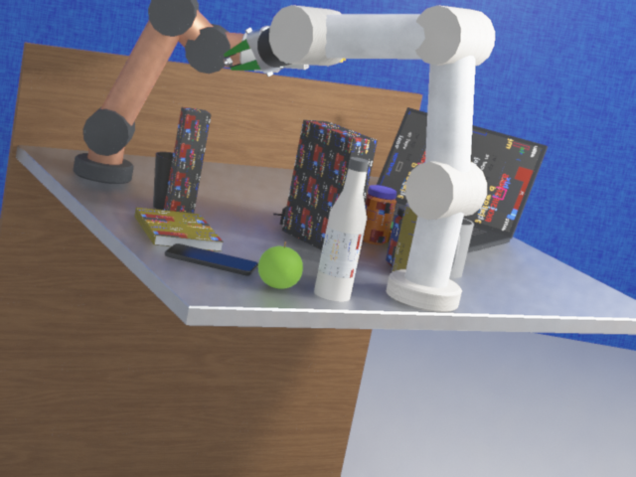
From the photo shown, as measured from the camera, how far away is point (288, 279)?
203.2cm

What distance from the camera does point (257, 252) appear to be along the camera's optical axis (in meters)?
2.249

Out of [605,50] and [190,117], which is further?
[605,50]

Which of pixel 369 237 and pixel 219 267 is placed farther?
pixel 369 237

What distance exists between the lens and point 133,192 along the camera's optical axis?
251.1 centimetres

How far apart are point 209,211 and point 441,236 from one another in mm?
573

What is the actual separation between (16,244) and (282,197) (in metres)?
0.603

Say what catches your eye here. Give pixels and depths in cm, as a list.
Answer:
- jar (379, 214): 245.7 cm
- book (177, 229): 223.0 cm

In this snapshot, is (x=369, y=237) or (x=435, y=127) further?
(x=369, y=237)

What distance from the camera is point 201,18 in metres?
2.514

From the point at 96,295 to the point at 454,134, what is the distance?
1168 millimetres

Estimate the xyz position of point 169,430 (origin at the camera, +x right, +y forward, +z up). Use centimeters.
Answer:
(-36.7, 312.0, -47.5)

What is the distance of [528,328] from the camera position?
2.199 metres

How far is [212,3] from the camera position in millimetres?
4755

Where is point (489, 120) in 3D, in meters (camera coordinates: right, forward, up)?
(0.666, 4.907, 0.457)

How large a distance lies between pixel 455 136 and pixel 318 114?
3.317ft

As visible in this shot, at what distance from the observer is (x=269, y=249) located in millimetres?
2046

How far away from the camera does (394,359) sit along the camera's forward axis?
14.671 ft
